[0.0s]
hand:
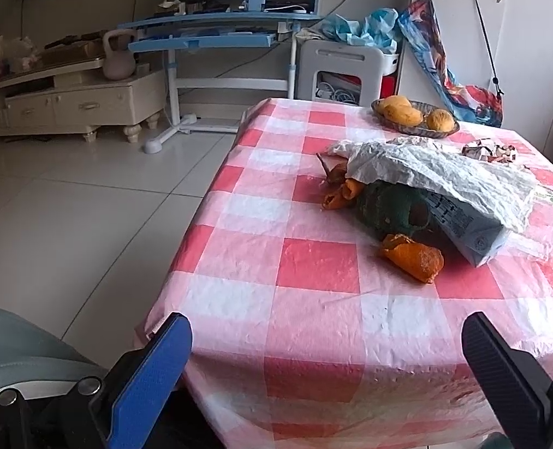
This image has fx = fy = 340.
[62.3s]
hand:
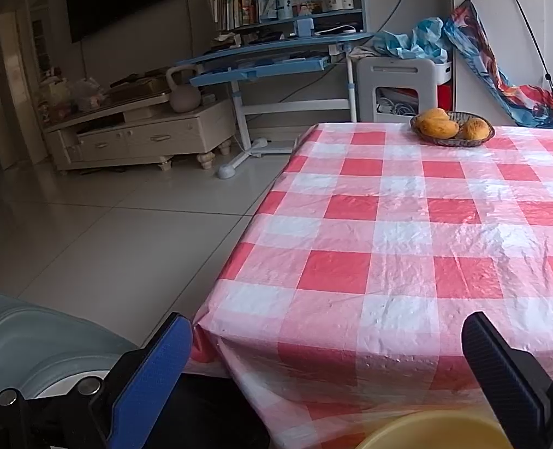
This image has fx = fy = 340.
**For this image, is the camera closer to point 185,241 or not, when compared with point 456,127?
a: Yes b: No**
b

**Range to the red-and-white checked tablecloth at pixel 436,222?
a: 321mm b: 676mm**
a

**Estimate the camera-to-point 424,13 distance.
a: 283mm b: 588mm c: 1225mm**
c

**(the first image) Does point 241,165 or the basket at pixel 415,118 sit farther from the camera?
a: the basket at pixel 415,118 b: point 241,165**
a

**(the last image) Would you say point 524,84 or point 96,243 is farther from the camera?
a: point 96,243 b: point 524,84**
a

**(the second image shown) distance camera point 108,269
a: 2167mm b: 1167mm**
b

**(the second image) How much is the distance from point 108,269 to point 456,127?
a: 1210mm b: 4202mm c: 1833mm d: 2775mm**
a

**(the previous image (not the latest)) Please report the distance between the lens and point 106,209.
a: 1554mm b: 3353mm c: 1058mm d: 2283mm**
c

